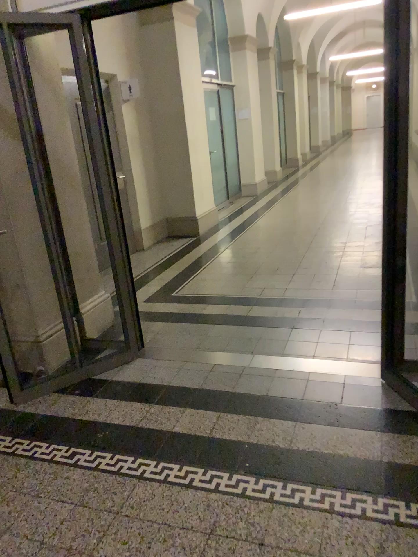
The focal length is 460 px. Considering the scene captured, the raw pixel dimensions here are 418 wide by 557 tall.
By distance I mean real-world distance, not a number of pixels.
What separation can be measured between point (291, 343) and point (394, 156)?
4.60ft

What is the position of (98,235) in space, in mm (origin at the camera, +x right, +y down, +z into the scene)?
(-849, -289, 3578)

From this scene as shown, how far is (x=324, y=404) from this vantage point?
95.5 inches

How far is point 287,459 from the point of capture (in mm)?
2076

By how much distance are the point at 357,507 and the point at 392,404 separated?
73cm

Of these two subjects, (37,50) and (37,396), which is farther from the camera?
(37,50)

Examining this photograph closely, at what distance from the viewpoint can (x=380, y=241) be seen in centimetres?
237

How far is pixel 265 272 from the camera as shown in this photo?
4.60 m

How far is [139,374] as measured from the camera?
295cm

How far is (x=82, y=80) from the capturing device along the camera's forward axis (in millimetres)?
2643

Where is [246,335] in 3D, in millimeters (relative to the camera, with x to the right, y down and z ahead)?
(274, 452, 3346)

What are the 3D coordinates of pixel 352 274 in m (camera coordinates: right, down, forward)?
(1.31, 0.02, 4.20)

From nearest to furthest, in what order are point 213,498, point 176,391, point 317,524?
1. point 317,524
2. point 213,498
3. point 176,391

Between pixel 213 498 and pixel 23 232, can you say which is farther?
pixel 23 232

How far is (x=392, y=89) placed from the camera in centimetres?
217

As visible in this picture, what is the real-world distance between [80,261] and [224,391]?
1557 mm

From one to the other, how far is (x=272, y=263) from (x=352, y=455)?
2908mm

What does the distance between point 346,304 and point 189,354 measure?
1.32 m

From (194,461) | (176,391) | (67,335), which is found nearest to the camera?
(194,461)

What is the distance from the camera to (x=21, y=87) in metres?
2.73

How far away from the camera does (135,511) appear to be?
1.88 metres

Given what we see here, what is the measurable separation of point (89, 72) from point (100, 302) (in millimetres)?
1709

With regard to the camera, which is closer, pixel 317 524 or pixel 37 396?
pixel 317 524
